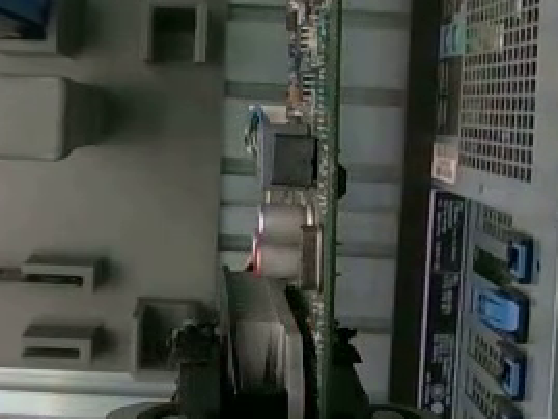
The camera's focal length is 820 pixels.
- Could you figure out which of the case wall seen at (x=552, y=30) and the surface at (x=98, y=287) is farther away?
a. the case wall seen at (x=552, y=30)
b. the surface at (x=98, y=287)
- b
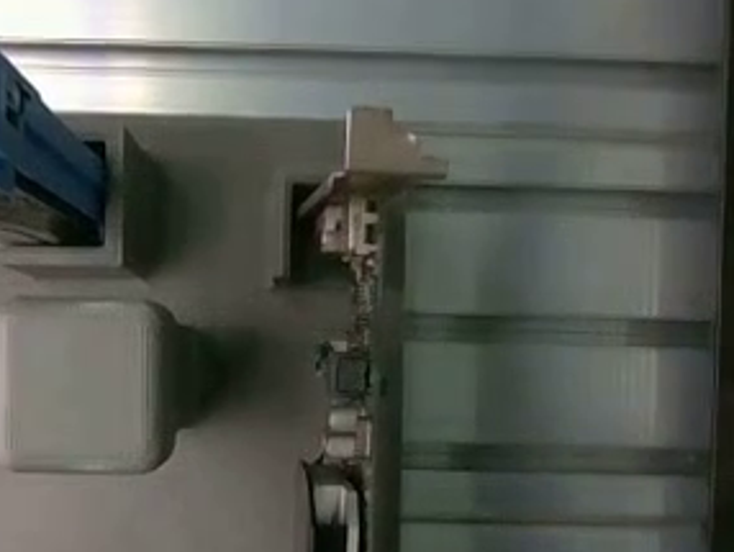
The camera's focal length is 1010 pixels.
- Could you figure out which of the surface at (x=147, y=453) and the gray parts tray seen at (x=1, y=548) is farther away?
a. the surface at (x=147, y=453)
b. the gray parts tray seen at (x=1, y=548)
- b
